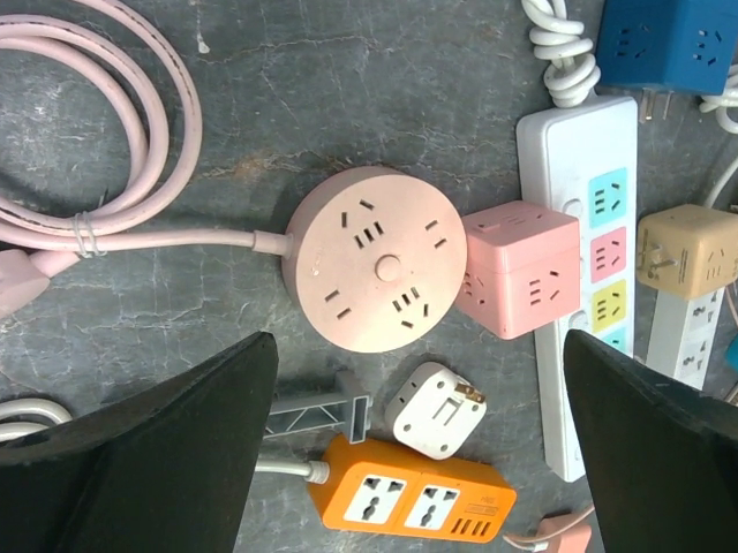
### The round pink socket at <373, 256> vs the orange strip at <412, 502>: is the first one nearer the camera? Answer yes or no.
Yes

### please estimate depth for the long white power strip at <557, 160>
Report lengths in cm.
Maybe 28.6cm.

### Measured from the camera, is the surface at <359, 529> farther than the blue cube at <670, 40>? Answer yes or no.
Yes

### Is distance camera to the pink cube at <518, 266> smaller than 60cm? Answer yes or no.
Yes

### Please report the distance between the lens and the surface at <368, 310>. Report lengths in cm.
Roughly 27.2cm.

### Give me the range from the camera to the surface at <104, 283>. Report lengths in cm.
Maybe 24.8cm.

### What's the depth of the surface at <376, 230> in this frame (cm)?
Estimated at 25.9cm.

